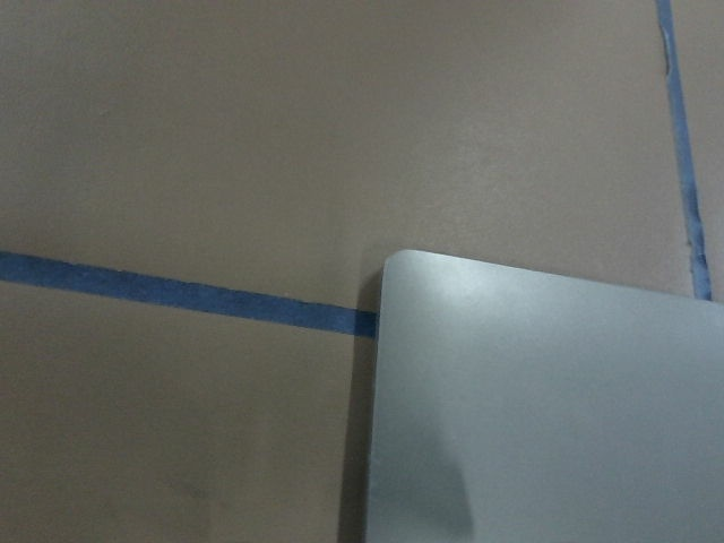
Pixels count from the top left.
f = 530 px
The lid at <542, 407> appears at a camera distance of 7.8 in.
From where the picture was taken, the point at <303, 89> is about 8.7 in away.
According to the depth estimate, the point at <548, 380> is 7.9 in from the camera.
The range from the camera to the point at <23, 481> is 6.2 in.
